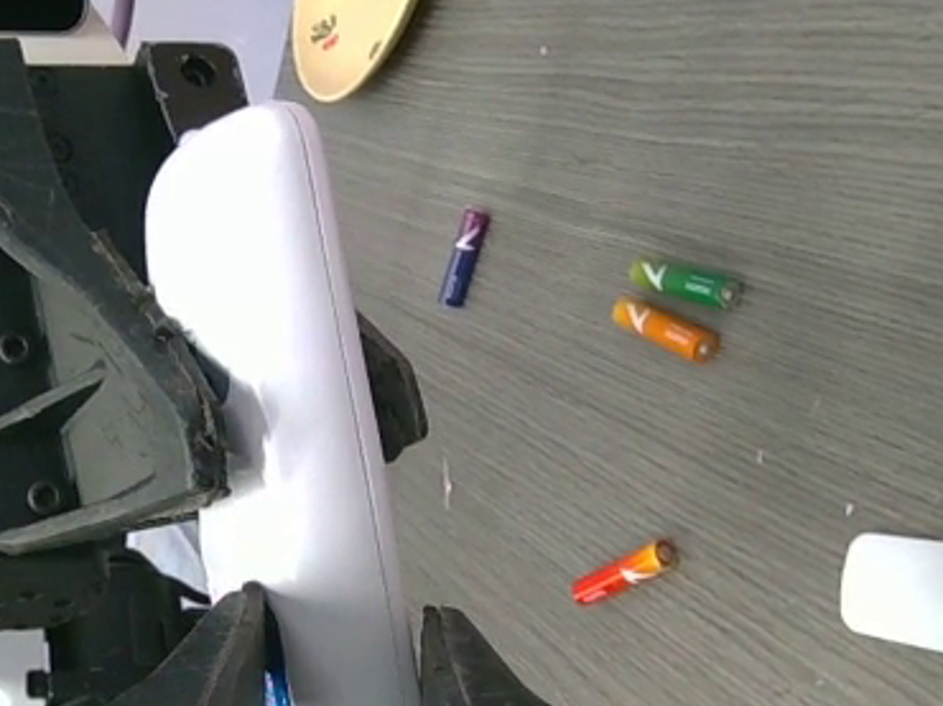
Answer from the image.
Is 14 centimeters more than the distance from the fingertips to the green battery at x=684, y=281? Answer yes or no.
Answer:
No
Which direction and how far sideways to align the fingertips with the red battery at x=656, y=556 in cm? Count right as positive.
Answer:
9.7
Left or right: where is the purple battery at x=475, y=220 relative to the jaws?
Answer:
right
How far ahead of your fingertips is the red battery at x=656, y=556, counting only the way the gripper faces in cm?
Answer:
11.2
